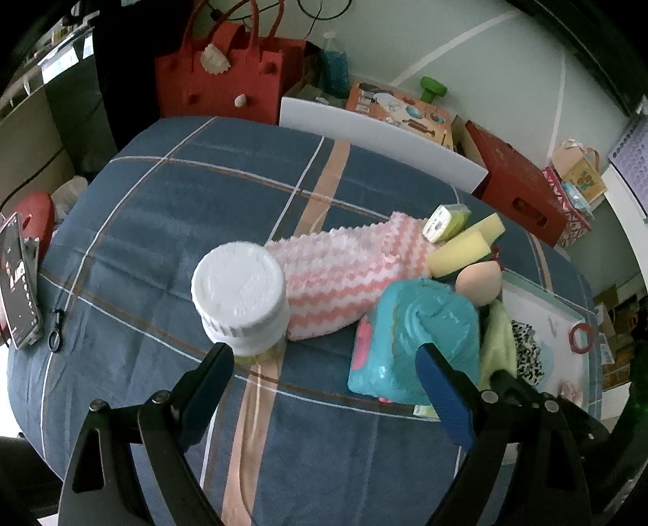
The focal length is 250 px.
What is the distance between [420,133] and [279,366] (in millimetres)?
476

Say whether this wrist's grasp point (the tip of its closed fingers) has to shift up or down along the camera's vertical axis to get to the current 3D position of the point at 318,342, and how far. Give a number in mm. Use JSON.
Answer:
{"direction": "down", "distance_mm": 21}

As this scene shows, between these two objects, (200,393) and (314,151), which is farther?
(314,151)

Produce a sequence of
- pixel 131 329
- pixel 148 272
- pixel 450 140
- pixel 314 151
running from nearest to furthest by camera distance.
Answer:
pixel 131 329 < pixel 148 272 < pixel 314 151 < pixel 450 140

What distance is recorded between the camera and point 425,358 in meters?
0.101

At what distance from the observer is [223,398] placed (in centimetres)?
17.3

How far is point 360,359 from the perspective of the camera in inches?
7.15

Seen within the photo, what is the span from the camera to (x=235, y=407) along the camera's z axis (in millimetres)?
172

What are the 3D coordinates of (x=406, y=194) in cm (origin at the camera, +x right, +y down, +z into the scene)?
(11.8, -11.9, 32.4)

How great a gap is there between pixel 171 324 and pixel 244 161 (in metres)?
0.223

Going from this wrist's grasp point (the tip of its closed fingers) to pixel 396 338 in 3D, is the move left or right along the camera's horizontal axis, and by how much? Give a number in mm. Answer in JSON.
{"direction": "right", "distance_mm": 43}

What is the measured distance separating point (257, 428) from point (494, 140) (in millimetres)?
783

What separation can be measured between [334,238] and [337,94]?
490mm

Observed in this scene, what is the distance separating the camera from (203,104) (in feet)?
1.198

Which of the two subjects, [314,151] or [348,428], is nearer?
[348,428]

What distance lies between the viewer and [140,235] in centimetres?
21.2

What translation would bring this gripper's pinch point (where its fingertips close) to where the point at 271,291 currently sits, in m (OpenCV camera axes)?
(-0.025, -0.028, -0.010)

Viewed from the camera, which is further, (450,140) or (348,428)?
(450,140)

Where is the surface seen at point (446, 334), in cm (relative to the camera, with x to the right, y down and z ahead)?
(7.8, 3.5, 14.1)

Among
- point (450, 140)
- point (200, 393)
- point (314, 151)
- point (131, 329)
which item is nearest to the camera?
point (200, 393)

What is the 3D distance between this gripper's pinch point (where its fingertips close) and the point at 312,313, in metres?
0.077

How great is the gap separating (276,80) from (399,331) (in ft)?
1.396

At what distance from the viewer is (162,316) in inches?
7.50

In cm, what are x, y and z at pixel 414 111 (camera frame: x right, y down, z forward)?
(19.6, -36.0, 41.9)

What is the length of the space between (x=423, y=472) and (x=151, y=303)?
30.1 centimetres

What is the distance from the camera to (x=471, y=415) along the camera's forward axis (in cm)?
6.1

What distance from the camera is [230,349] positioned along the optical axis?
105 mm
